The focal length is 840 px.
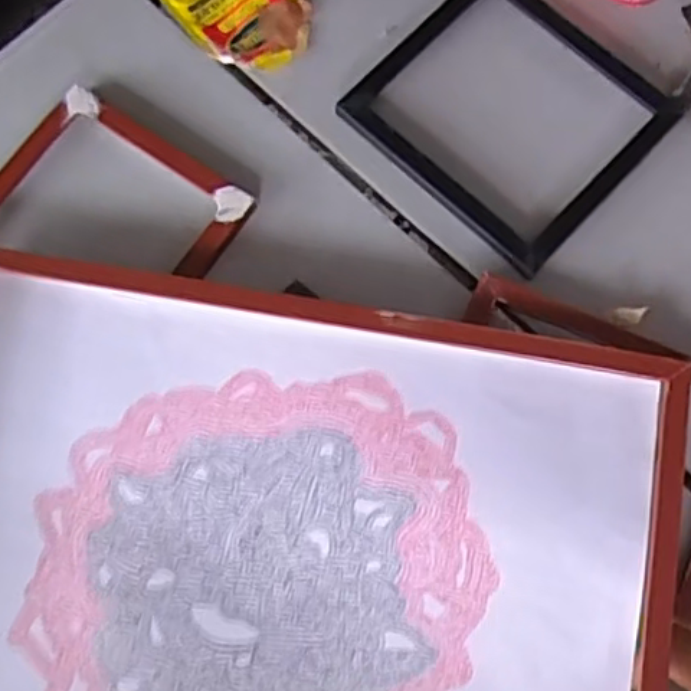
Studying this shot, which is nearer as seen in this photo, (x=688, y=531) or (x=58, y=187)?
(x=688, y=531)

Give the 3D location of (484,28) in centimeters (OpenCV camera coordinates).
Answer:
(11.6, -26.5, 68.9)

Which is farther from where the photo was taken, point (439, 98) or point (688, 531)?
point (439, 98)

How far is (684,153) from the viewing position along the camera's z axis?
2.154 feet

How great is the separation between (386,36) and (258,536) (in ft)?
1.391

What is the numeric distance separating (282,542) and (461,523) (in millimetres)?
127

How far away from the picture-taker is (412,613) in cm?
58.9

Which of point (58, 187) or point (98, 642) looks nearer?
point (98, 642)

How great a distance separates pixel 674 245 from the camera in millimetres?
642

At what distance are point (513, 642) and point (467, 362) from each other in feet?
0.643

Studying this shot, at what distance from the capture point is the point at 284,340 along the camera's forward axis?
2.063 feet

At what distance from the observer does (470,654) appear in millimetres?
580

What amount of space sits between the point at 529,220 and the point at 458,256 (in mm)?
62

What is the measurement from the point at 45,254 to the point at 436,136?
322 mm

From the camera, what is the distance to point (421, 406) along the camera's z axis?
613 millimetres

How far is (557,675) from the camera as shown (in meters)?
0.570

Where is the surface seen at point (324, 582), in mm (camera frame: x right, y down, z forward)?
(-14, 165, 597)

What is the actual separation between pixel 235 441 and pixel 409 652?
0.193 m

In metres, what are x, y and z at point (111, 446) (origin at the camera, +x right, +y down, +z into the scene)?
(-0.170, 0.074, 0.630)

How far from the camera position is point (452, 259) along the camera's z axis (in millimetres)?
662

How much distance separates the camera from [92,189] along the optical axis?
0.683m
